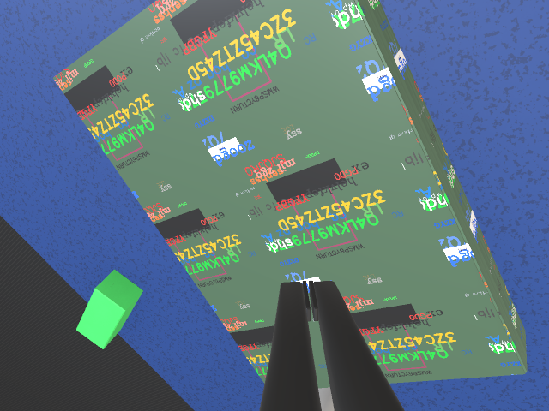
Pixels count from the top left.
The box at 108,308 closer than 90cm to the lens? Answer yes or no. yes
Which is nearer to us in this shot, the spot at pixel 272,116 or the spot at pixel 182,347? the spot at pixel 272,116
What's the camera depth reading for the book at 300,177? 24.1cm
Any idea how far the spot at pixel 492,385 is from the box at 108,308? 27.7cm
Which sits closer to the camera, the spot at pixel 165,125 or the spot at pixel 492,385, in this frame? the spot at pixel 165,125
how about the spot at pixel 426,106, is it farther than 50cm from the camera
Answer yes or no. no
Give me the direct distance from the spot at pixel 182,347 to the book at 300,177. 23.6cm
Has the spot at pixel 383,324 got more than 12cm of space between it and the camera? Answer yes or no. yes
